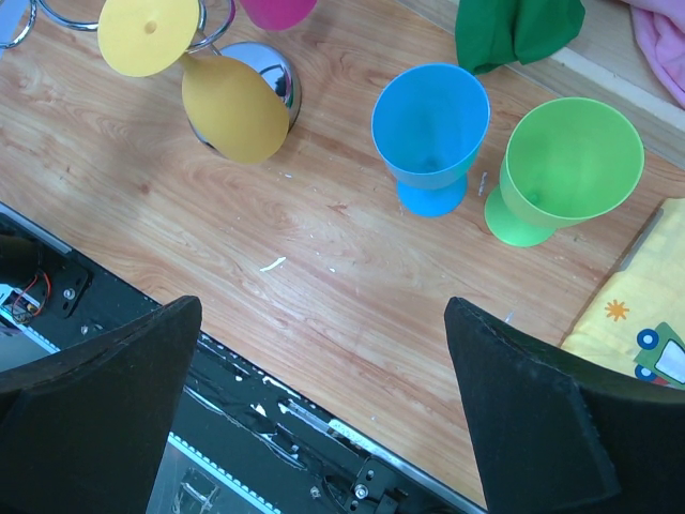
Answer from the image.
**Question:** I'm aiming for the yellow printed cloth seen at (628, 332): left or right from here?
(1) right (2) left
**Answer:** 1

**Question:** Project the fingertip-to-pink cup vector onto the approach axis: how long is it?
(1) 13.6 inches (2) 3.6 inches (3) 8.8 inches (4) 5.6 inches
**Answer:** 1

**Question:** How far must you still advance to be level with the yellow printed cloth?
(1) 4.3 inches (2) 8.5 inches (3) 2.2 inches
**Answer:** 1

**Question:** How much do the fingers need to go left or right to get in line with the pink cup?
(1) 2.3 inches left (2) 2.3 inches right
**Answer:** 1

